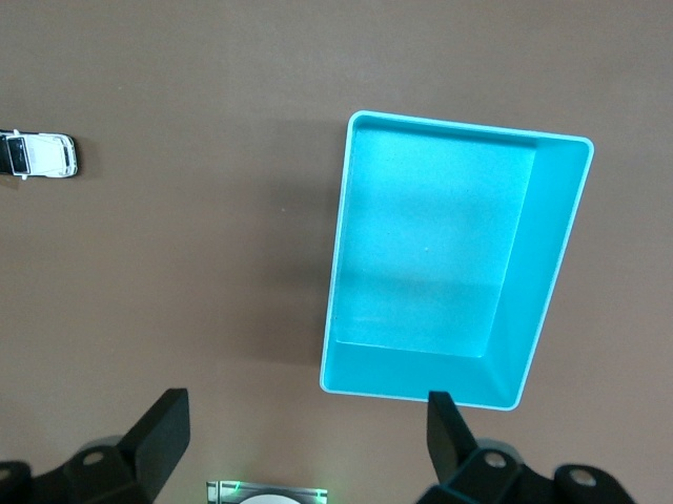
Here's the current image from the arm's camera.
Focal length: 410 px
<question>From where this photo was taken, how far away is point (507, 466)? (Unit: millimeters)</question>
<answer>102</answer>
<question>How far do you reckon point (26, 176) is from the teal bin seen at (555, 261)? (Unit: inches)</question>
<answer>23.9</answer>
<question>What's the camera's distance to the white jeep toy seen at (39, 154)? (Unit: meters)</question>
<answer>0.470</answer>
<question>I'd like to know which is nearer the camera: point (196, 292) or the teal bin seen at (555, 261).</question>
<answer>teal bin seen at (555, 261)</answer>
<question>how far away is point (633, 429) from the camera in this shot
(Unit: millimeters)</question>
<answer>615</answer>
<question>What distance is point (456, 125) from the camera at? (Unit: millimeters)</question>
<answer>393</answer>
